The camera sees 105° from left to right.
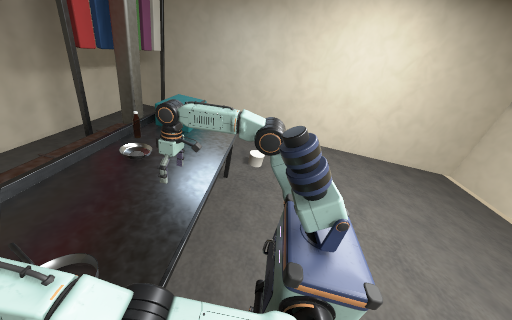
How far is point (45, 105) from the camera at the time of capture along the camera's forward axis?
9.888ft

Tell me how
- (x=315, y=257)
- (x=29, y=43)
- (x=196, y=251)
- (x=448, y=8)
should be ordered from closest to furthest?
(x=315, y=257) < (x=196, y=251) < (x=29, y=43) < (x=448, y=8)

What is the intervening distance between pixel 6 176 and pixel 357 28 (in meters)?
5.667

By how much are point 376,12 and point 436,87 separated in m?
2.224

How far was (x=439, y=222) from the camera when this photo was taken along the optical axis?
3.405 meters

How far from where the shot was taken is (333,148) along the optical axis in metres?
5.432

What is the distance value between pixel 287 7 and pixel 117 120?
4.266 metres

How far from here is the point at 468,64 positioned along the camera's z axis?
167.35 inches

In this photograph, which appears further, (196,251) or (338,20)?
(338,20)

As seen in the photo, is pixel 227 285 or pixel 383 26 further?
pixel 383 26

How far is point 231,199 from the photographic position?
9.140ft

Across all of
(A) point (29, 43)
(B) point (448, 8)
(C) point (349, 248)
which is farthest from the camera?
(B) point (448, 8)

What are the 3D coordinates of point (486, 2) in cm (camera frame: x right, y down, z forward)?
(441.7, -301.8, 376.1)

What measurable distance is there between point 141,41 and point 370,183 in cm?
517.2

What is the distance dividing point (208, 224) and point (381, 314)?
76.37 inches

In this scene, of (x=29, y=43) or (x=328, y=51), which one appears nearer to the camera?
(x=29, y=43)

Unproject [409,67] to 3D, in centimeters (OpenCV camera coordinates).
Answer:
(342.0, -206.1, 437.3)

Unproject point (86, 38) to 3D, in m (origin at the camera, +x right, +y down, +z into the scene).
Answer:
(-2.088, -1.497, 2.418)

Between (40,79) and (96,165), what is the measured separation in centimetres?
270.6

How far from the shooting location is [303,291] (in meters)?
0.417

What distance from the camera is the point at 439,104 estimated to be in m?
4.673

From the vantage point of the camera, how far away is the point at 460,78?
438.6 cm

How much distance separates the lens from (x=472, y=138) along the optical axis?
16.325ft
